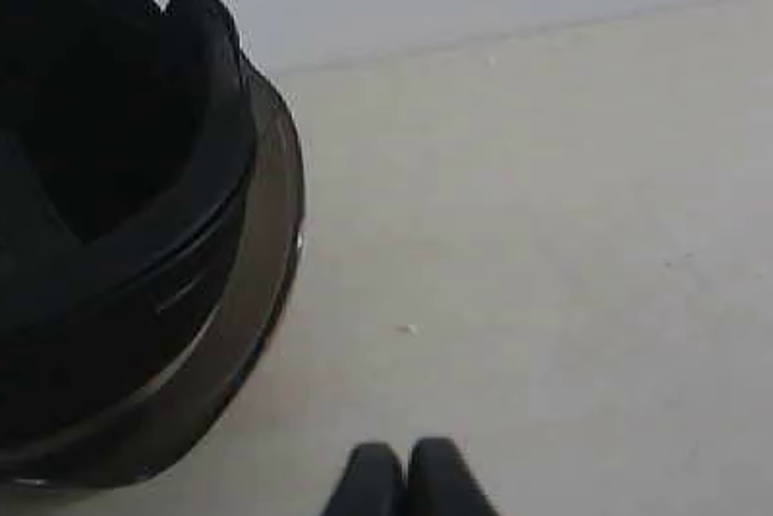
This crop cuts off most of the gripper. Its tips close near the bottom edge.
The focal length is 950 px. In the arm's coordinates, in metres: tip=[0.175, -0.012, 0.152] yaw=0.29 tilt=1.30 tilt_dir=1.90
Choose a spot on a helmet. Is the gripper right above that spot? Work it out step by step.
Helmet: at (87, 312)
Spot straight below the gripper: below the picture
Gap right in the picture ≈ -0.085 m
Gap up in the picture ≈ 0.109 m
Picture right, in the arm's axes = (cos(yaw), sin(yaw)) = (cos(0.29), sin(0.29)) = (0.958, 0.286)
Picture up, in the arm's axes = (-sin(yaw), cos(yaw)) = (-0.286, 0.958)
Move = gap right × picture right + gap up × picture up = -0.085 × (0.958, 0.286) + 0.109 × (-0.286, 0.958) = (-0.113, 0.080) m
New position = tip + move = (0.175, -0.012) + (-0.113, 0.080) = (0.062, 0.068) m
Length of the move = √((-0.113)² + 0.080²) = 0.138 m
Lined up (within 0.02 m)? 0.138 ≥ 0.02, so no
